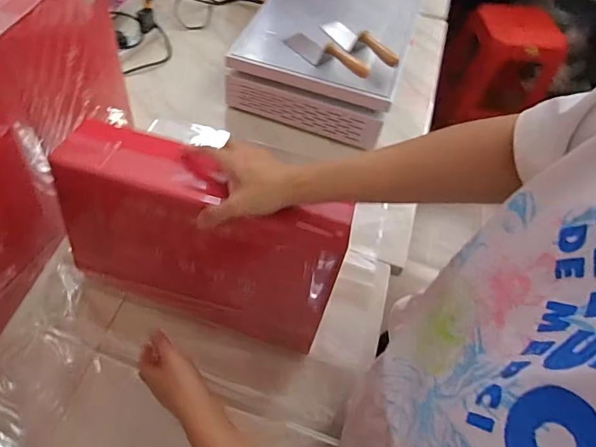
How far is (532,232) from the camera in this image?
1.099ft

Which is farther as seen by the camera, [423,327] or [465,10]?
[465,10]

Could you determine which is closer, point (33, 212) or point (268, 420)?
point (268, 420)

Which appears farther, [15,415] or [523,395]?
[15,415]

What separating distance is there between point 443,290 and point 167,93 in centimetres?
73.4

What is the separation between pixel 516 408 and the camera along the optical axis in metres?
0.252

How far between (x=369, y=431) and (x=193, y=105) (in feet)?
2.279

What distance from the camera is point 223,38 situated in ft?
3.489

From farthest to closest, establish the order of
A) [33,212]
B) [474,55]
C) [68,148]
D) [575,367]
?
[474,55], [33,212], [68,148], [575,367]

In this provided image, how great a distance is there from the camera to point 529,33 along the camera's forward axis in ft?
5.802

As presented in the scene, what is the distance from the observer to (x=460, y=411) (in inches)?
11.35

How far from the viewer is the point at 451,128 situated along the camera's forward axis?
43.2 centimetres

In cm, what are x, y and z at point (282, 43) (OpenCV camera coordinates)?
(-3.3, -35.7, 85.0)

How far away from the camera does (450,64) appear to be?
1.766 m

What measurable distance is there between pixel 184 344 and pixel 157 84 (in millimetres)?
571

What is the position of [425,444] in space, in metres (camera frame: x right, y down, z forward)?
(0.073, 0.131, 0.311)

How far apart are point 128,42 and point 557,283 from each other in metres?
0.976

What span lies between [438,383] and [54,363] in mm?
528

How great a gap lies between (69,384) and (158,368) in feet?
0.719

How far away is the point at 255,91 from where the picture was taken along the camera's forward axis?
0.865 meters

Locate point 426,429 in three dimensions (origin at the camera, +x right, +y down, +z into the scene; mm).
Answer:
(78, 128, 326)

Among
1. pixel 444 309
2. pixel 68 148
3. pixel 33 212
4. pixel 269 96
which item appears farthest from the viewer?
pixel 269 96

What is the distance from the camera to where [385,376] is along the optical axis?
44.5 centimetres
